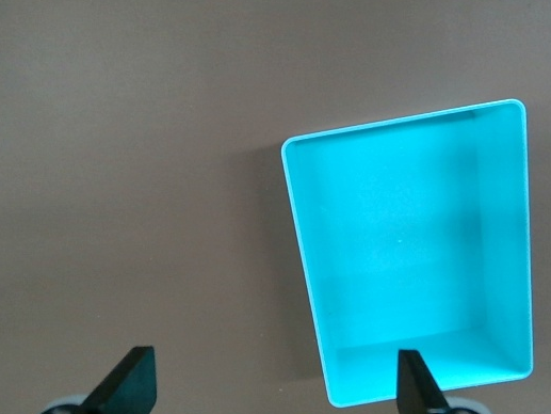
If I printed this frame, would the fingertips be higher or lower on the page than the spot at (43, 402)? Higher
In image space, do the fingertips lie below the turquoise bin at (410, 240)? Yes
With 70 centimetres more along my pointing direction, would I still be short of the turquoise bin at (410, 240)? No
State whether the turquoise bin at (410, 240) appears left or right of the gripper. right
